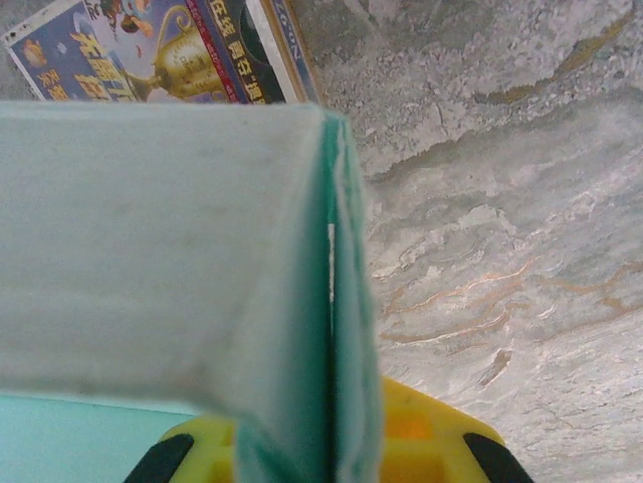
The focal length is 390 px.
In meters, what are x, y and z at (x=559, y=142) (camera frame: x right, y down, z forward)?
(0.070, -0.029, 0.115)

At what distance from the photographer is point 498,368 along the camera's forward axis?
0.548ft

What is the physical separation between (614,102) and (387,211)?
7.2 centimetres

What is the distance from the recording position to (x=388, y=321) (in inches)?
6.63

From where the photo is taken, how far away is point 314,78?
123mm

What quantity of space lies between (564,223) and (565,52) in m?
0.053

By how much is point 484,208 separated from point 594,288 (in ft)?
0.163

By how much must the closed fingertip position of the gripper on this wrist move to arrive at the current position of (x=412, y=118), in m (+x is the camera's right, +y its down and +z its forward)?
(0.027, -0.074, 0.029)

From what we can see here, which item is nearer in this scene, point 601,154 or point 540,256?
point 601,154

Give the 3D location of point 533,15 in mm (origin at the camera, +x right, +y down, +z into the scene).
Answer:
(55, -59, 101)

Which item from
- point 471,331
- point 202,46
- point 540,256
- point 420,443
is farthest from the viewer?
point 471,331

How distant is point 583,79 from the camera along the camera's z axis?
105 millimetres

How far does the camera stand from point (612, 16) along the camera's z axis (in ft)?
0.319

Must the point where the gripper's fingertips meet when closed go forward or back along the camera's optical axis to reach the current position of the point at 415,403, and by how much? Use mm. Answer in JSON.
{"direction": "back", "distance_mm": 20}

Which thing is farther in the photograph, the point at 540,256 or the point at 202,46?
the point at 540,256

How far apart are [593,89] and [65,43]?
154 mm

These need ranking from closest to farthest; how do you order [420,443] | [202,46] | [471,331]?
1. [420,443]
2. [202,46]
3. [471,331]

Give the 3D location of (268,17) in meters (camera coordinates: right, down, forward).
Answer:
(-0.014, -0.058, 0.100)

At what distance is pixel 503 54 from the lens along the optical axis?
4.21 inches

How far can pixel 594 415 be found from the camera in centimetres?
16.7

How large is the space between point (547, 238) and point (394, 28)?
0.084m

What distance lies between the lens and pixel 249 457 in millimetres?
59

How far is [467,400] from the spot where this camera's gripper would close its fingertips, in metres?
0.117

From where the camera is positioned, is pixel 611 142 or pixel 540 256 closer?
pixel 611 142

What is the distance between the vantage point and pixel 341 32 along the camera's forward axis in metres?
0.114

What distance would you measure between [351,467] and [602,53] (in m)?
0.116

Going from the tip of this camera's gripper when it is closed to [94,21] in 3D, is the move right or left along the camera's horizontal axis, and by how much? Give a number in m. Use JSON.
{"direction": "left", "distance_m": 0.067}
